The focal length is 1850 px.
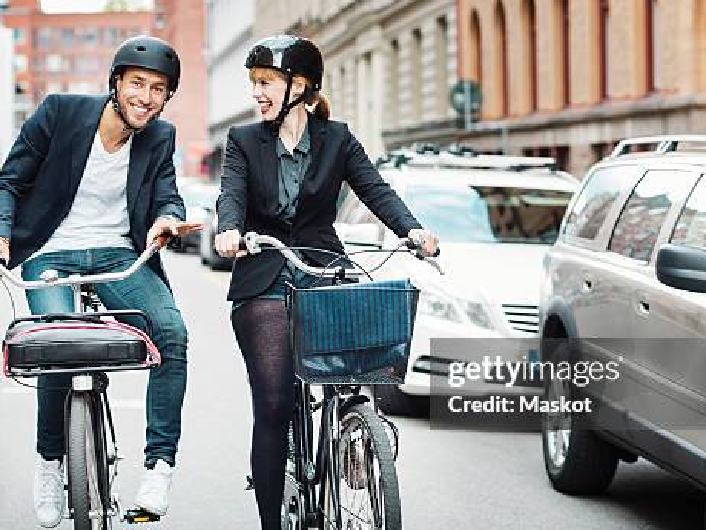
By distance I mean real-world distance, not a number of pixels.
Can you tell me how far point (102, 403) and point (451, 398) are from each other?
5850 millimetres

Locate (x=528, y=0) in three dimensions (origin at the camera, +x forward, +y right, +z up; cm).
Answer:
(3324, 315, 473)

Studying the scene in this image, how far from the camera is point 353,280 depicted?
591cm

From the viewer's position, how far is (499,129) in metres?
34.2

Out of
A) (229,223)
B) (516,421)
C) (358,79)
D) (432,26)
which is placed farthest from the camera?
(358,79)

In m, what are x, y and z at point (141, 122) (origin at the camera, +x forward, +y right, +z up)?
(6.25, -0.71, 0.48)

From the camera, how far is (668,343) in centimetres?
712

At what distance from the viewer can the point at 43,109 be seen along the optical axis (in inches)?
251

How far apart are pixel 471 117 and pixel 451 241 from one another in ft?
68.5

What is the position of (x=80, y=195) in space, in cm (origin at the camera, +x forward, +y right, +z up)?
(644, -95, 24)

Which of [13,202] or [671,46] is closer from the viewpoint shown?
[13,202]

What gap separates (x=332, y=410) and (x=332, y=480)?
216 mm

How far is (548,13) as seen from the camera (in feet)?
102

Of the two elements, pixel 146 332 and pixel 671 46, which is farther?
pixel 671 46

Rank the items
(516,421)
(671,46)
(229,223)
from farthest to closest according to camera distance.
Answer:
(671,46)
(516,421)
(229,223)

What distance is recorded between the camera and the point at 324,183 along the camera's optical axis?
6139 mm

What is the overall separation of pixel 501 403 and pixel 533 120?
20.4 meters

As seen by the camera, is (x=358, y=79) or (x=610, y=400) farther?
(x=358, y=79)

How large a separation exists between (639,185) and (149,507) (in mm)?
3181

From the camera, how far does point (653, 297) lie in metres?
7.39

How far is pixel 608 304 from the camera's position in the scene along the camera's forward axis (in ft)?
26.4

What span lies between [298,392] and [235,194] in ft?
2.27

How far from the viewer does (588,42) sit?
94.4 ft
